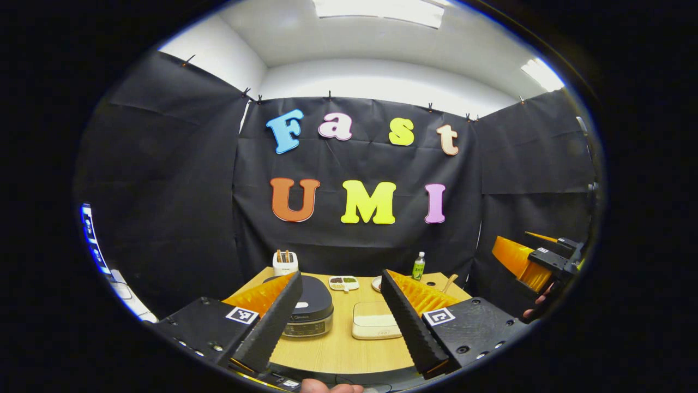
The white toaster near x=285, y=262 is how far from the camera (meters)? A rough figure will do. Leave out the unit.
Answer:
0.69
Work out which of point x=315, y=110 and the closed lid near x=311, y=311 is closer to the camera.
Answer:
closed lid near x=311, y=311
Guess how far point x=391, y=134 is from the lens. I need it in meters. A rough figure will do. Leave out the unit.
Answer:
1.04
distance from camera to point x=399, y=126 (meters)? A rough figure will do. Leave out the unit.
Answer:
1.05
what is distance of point x=285, y=165 to the camera
I need it in meters. A rough figure will do. Leave out the unit.
Answer:
1.02
Estimate the distance between the camera and point x=240, y=280. I need it in meters. A rough figure will do. Leave out the unit.
Answer:
0.90
what is distance of point x=390, y=220 to the camera
I need it in meters. A rough figure will do. Leave out the unit.
Answer:
1.04
